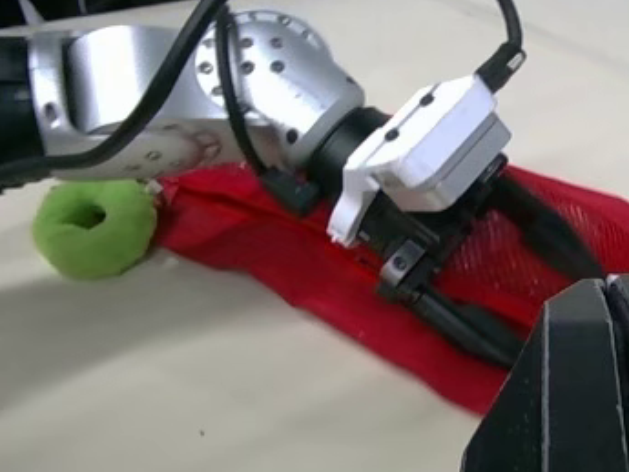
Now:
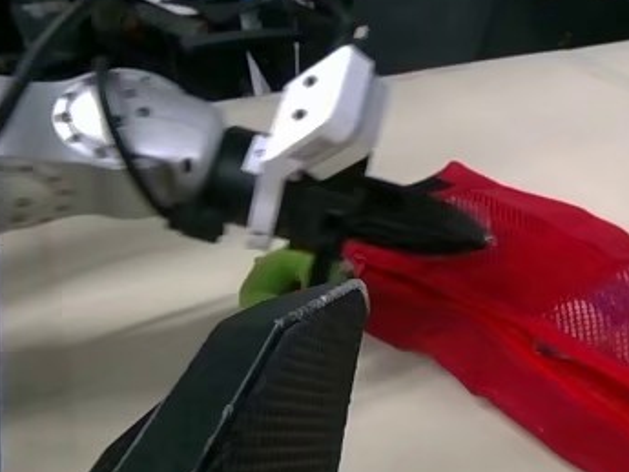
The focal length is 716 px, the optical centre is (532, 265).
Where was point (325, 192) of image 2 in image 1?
moved
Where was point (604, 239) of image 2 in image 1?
hidden
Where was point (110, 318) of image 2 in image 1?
out of view
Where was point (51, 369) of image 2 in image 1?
out of view
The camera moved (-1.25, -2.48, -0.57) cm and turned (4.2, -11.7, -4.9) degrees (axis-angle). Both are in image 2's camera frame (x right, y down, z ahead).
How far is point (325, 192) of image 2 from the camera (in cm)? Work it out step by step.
Same point in image 1: it moved, so can't triangulate
Depth ≈ 32.6 cm
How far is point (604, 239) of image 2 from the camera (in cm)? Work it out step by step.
Same point in image 1: hidden, so can't triangulate
Depth ≈ 44.3 cm
